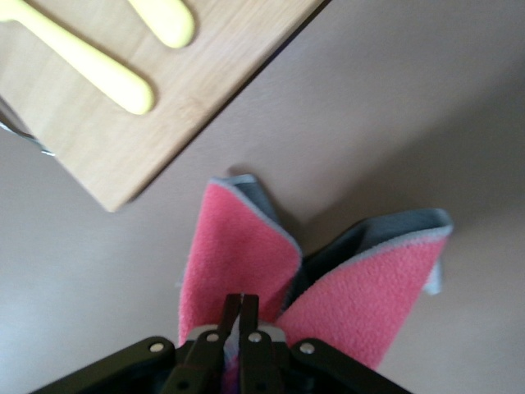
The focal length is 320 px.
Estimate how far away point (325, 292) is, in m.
0.152
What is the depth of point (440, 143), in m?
0.176
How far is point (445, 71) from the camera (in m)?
0.162
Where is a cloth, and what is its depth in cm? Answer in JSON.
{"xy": [349, 295], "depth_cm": 14.8}
